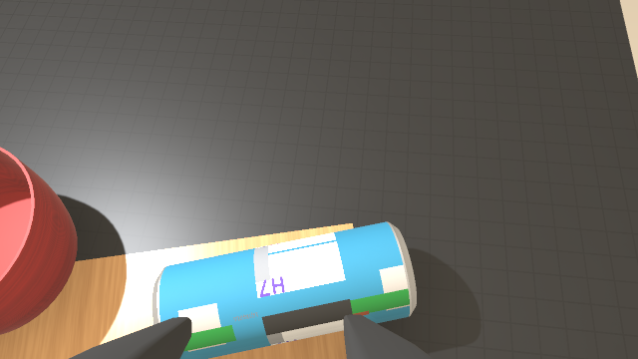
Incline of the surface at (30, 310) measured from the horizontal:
78 degrees
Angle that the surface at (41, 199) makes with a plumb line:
1 degree
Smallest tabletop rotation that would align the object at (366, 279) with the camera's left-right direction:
11 degrees
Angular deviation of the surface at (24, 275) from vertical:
1 degree
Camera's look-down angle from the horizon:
64 degrees
